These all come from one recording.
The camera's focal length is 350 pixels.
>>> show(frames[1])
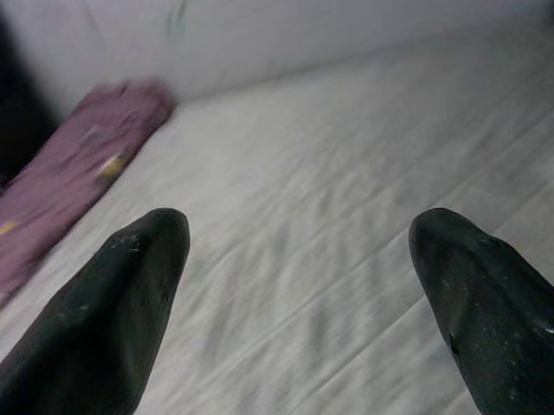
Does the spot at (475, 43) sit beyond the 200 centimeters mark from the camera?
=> No.
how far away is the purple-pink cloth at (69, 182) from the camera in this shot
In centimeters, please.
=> ~99.8 centimeters.
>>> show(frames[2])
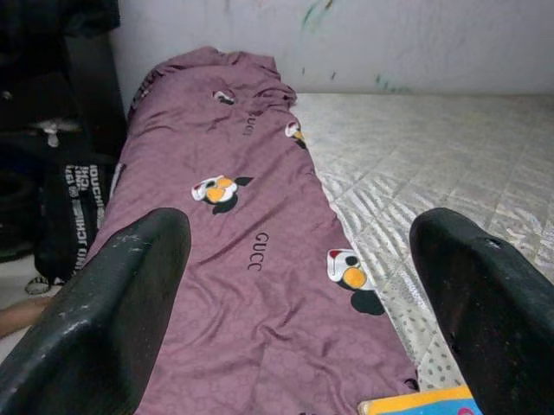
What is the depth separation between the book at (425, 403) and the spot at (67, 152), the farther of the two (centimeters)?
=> ~57.1 centimeters.
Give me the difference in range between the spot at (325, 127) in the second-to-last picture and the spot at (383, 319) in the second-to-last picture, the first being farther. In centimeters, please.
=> ~42.0 centimeters.
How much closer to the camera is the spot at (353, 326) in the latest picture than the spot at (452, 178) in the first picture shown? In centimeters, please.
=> 12.8 centimeters.
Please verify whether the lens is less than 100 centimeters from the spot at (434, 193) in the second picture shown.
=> Yes.
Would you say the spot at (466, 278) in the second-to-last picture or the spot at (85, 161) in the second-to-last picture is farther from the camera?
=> The spot at (85, 161) in the second-to-last picture.
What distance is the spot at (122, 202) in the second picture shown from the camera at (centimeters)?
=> ~66.9 centimeters.
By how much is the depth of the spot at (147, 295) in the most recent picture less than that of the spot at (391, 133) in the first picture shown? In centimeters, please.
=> 67.5 centimeters.
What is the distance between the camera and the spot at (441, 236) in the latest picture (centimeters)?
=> ~8.7 centimeters.
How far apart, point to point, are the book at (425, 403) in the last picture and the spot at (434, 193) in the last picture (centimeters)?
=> ~50.8 centimeters.
